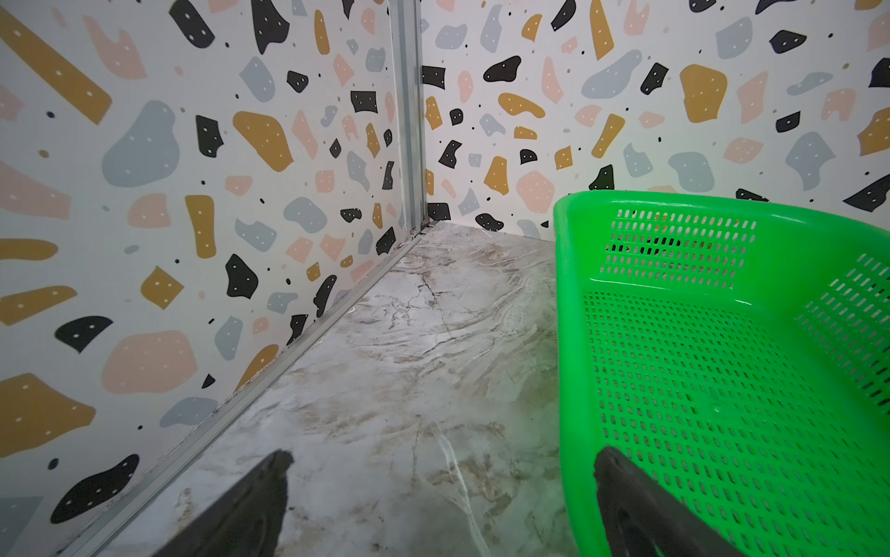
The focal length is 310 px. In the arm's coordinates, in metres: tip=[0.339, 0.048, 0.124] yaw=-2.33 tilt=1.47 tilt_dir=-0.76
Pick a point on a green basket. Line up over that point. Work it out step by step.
Green basket: at (570, 338)
Going straight down, the gripper lands: below the picture
Gap right in the picture ≈ 0.067 m
Gap up in the picture ≈ 0.069 m
Picture right, in the arm's axes = (cos(yaw), sin(yaw)) = (cos(-2.33), sin(-2.33)) = (-0.688, -0.725)
Picture up, in the arm's axes = (-sin(yaw), cos(yaw)) = (0.725, -0.688)
Move = gap right · picture right + gap up · picture up = 0.067 · (-0.688, -0.725) + 0.069 · (0.725, -0.688) = (0.004, -0.096) m
Goal = tip + move = (0.339, 0.048) + (0.004, -0.096) = (0.343, -0.048) m
Length of the move = √(0.004² + (-0.096)²) = 0.096 m
Lined up to begin with (within 0.02 m)? 0.096 ≥ 0.02, so no
